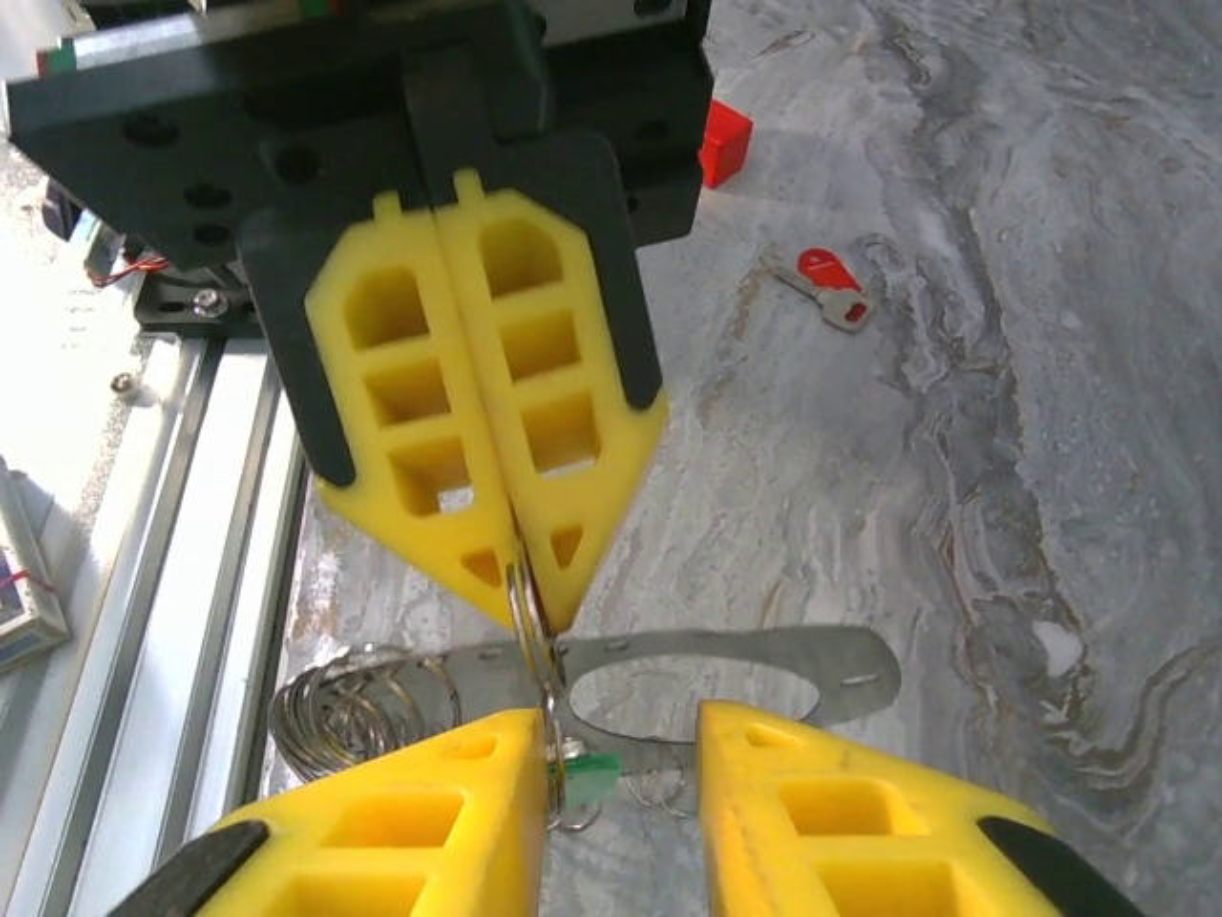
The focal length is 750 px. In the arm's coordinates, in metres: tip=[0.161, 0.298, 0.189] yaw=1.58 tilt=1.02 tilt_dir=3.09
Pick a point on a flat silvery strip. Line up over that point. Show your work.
Flat silvery strip: at (764, 669)
Spot straight below the gripper: (571, 864)
Offset right in the image ≈ 0.070 m
Offset up in the image ≈ 0.063 m
Image right, in the arm's axes = (cos(yaw), sin(yaw)) = (cos(1.58), sin(1.58)) = (-0.009, 1.000)
Image up, in the arm's axes = (-sin(yaw), cos(yaw)) = (-1.000, -0.009)
Move = offset right · image right + offset up · image up = 0.070 · (-0.009, 1.000) + 0.063 · (-1.000, -0.009) = (-0.064, 0.069) m
Goal = tip + move = (0.161, 0.298) + (-0.064, 0.069) = (0.097, 0.367) m
Length of the move = √((-0.064)² + 0.069²) = 0.094 m
Lined up before the move (within 0.02 m)? 0.094 ≥ 0.02, so no
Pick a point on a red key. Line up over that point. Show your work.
Red key: at (825, 287)
Spot straight below the gripper: (571, 864)
Offset right in the image ≈ 0.121 m
Offset up in the image ≈ 0.252 m
Image right, in the arm's axes = (cos(yaw), sin(yaw)) = (cos(1.58), sin(1.58)) = (-0.009, 1.000)
Image up, in the arm's axes = (-sin(yaw), cos(yaw)) = (-1.000, -0.009)
Move = offset right · image right + offset up · image up = 0.121 · (-0.009, 1.000) + 0.252 · (-1.000, -0.009) = (-0.253, 0.119) m
Goal = tip + move = (0.161, 0.298) + (-0.253, 0.119) = (-0.092, 0.417) m
Length of the move = √((-0.253)² + 0.119²) = 0.280 m
Lined up before the move (within 0.02 m)? 0.280 ≥ 0.02, so no
